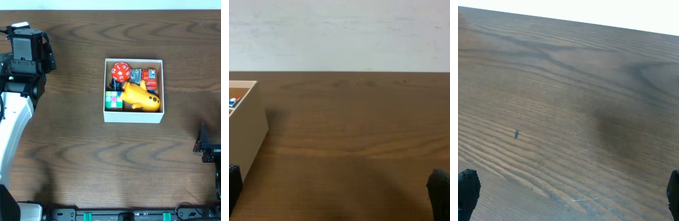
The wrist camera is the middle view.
**Question:** how far away is the container near (236, 138) from the camera in this shot
a. 270 millimeters
b. 70 millimeters
c. 36 millimeters
d. 138 millimeters
**Answer:** a

**Question:** You're trying to reach the container near (236, 138). Move left or right?
a. left
b. right
**Answer:** a

